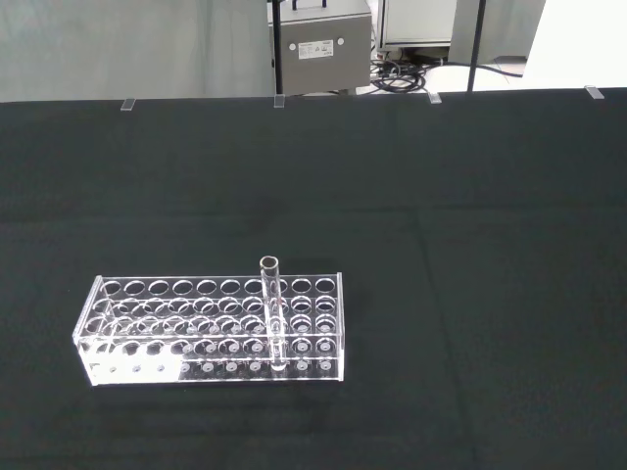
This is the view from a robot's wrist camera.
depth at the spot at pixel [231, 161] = 0.903 m.
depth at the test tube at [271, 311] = 0.546 m.
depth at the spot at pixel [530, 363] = 0.612 m.
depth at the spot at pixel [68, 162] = 0.902 m.
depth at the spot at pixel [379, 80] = 2.765 m.
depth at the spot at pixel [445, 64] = 2.858 m.
